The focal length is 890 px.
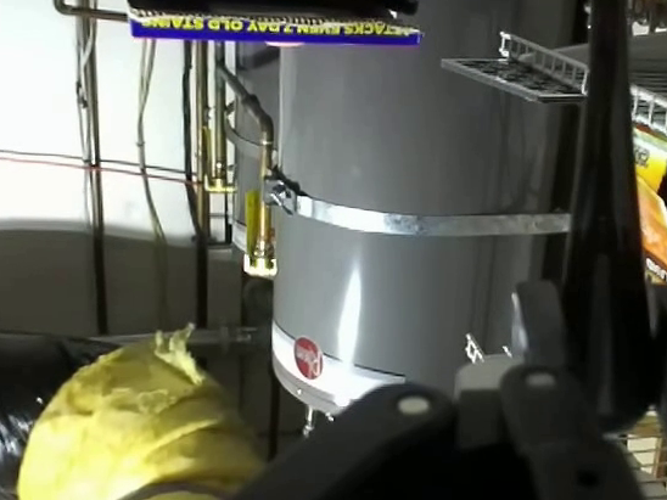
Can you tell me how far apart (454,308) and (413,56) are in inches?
16.31

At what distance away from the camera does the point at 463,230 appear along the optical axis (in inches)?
55.06

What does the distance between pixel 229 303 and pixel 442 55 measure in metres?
1.47

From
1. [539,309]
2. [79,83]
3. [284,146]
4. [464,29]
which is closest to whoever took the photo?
[539,309]

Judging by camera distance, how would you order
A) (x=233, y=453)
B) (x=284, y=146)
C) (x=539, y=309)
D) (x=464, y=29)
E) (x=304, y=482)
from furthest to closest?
1. (x=233, y=453)
2. (x=284, y=146)
3. (x=464, y=29)
4. (x=539, y=309)
5. (x=304, y=482)

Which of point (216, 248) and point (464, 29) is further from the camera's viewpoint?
point (216, 248)

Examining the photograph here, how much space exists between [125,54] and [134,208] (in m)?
0.42

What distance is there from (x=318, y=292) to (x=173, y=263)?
117.3 cm

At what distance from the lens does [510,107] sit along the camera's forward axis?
1.37 metres

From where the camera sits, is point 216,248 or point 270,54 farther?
point 216,248

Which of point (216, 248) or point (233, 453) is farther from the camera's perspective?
point (216, 248)

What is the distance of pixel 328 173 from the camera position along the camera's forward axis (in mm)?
1441

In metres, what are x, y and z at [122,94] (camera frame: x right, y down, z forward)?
(-0.553, -0.416, 2.452)

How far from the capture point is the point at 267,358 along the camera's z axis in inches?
98.13

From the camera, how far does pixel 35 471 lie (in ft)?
6.22

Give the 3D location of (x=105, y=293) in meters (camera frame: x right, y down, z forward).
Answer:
(-0.633, 0.122, 2.622)

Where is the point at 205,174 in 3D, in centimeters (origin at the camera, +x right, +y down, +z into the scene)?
(-33.7, -20.3, 244.4)

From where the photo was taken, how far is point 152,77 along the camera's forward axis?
95.94 inches

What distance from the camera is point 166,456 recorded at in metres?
1.82

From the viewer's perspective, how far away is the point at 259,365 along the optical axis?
2.50 metres

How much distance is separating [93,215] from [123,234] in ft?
0.30

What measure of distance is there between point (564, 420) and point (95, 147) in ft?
8.12

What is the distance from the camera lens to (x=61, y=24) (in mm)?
2390
